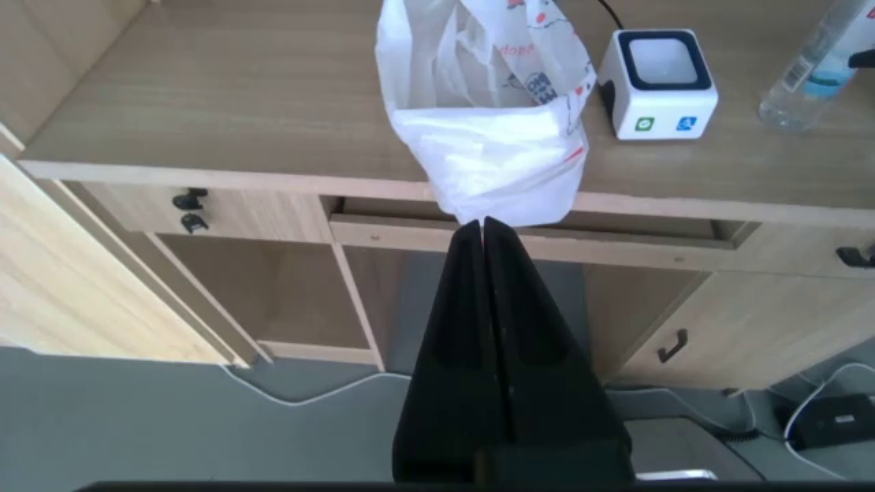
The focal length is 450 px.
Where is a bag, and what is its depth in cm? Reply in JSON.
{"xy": [487, 123], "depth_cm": 35.7}
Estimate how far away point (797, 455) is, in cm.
90.6
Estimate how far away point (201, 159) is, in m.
0.453
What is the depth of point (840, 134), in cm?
48.8
